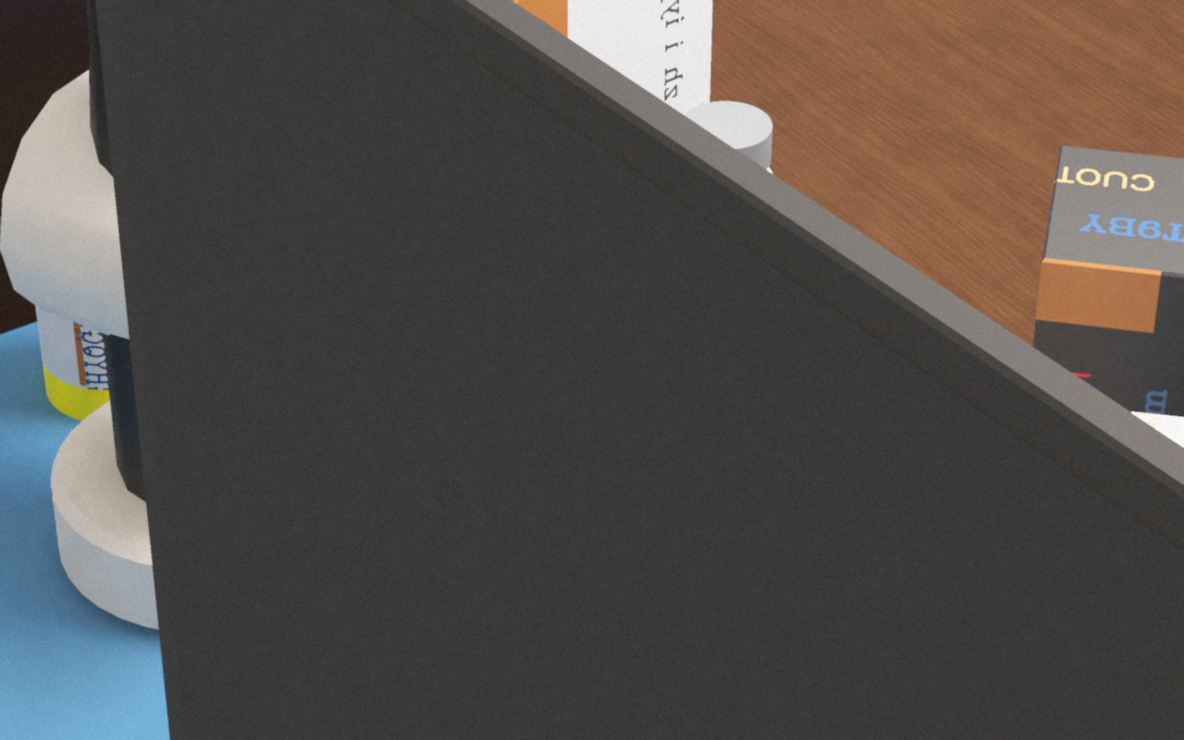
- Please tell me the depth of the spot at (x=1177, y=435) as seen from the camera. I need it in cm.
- The range from the camera to the spot at (x=1177, y=435) is 82.1 cm.
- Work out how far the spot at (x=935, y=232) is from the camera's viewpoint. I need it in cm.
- Along the camera's viewing axis, the spot at (x=935, y=232) is 278.7 cm out.
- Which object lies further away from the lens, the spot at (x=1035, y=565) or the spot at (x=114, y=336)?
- In this photo, of the spot at (x=1035, y=565) and the spot at (x=114, y=336), the more distant one is the spot at (x=114, y=336).
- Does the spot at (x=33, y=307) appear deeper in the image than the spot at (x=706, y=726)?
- Yep.
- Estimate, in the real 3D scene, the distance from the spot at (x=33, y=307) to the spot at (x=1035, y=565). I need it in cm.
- Taking depth into account, the spot at (x=33, y=307) and the spot at (x=1035, y=565) are 99.8 cm apart.
